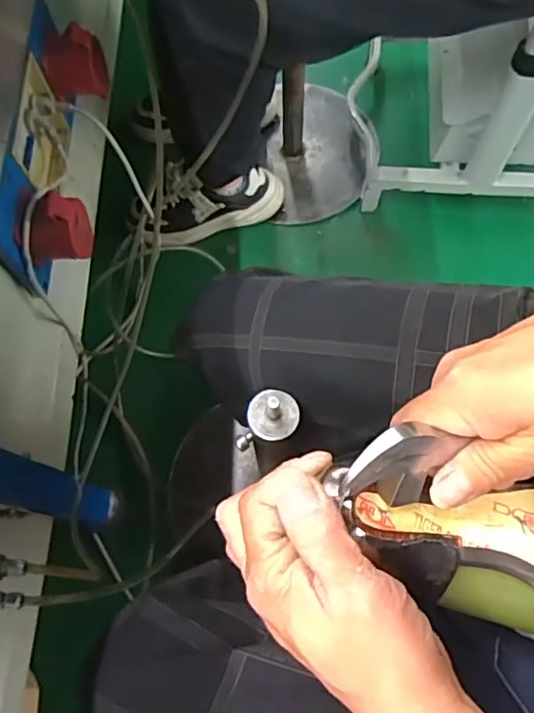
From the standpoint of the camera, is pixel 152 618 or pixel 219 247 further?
pixel 219 247

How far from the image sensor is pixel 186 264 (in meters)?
1.00

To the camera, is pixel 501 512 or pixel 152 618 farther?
pixel 152 618

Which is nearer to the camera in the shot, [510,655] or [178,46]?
[510,655]

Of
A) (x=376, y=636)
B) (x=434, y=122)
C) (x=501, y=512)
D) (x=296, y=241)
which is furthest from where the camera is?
(x=296, y=241)

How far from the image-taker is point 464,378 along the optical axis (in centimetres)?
25.8

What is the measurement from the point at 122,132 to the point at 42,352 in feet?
2.04

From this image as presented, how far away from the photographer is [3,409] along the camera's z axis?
0.71 metres

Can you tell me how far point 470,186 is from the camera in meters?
1.00

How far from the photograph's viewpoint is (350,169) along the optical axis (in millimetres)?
1131

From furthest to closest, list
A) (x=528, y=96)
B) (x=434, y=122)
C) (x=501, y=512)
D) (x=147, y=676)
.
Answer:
(x=434, y=122)
(x=528, y=96)
(x=147, y=676)
(x=501, y=512)

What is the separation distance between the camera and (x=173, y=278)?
1006 mm

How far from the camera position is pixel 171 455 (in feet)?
3.49

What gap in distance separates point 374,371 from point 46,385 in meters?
0.49

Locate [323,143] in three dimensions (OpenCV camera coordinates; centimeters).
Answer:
(11.7, -44.3, 116.9)

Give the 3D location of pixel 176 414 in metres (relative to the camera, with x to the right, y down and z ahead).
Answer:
(-0.174, 0.111, 1.081)

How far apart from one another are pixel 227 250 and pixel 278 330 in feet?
2.22

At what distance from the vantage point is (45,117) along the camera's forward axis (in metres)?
0.72

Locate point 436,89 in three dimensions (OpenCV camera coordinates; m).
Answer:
(0.292, -0.462, 0.973)

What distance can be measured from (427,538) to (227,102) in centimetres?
62.6

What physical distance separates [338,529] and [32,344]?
58.6 cm

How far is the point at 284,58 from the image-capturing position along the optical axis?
71.9 cm

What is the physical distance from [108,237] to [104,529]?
1.811ft
